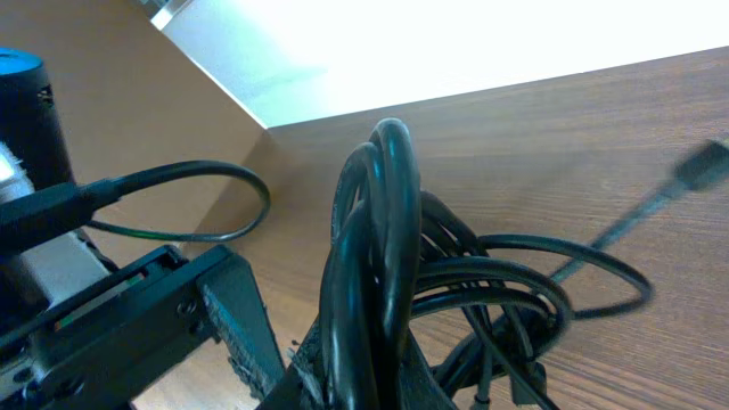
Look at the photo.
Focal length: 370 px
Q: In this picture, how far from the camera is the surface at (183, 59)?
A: 94.4 cm
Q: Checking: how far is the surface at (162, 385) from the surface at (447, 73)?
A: 74.7 cm
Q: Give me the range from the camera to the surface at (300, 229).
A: 69.6 cm
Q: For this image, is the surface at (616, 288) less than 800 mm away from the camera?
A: yes
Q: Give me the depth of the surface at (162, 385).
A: 65.9 cm
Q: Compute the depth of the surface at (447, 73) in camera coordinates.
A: 63.2 cm
